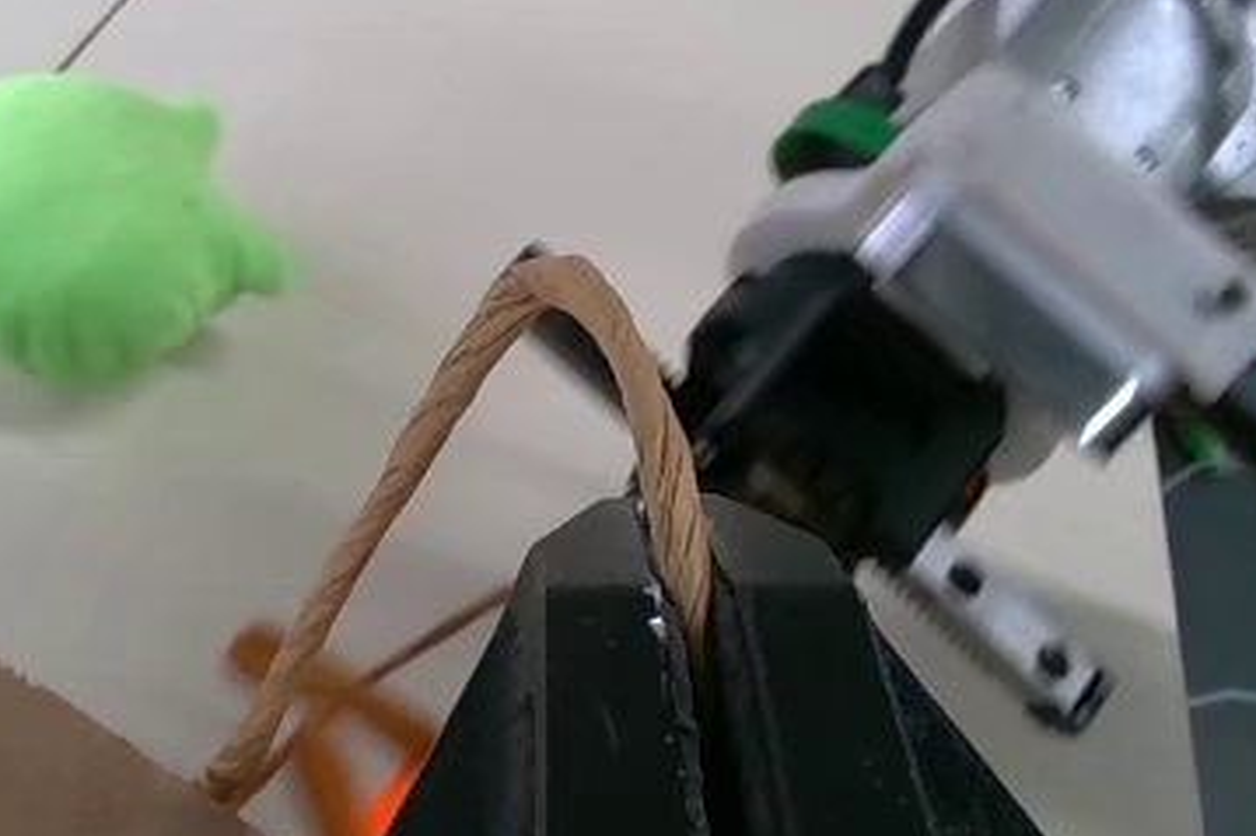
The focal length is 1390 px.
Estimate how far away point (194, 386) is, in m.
0.36
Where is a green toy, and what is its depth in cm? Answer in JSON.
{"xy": [85, 232], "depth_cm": 32.2}
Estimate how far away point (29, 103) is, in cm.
33.8
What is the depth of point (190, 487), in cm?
34.4
